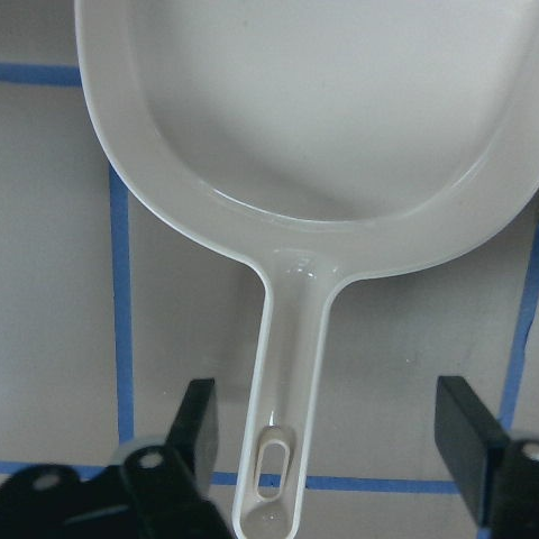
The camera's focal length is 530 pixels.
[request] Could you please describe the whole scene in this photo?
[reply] A glossy, pale pan-shaped object with a long handle lies on a light grey surface marked with strips of blue tape. The handle points toward the bottom of the photo and has an elongated hole near its end. Two dark gripper fingers reach in from the lower left and lower right.
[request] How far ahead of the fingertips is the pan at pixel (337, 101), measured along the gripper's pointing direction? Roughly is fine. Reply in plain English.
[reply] 0.14 m or so.
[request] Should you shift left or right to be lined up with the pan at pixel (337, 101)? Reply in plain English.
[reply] Should be right.
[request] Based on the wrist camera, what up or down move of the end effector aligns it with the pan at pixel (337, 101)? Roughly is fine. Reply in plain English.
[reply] Estimate: 0.10 m up.
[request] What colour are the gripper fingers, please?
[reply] Black
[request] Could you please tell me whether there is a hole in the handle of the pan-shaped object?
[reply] Yes, there is an elongated hole near the end of the handle.
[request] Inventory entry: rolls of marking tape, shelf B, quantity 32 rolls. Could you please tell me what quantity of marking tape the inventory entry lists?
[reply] The inventory entry lists 32 rolls of marking tape.
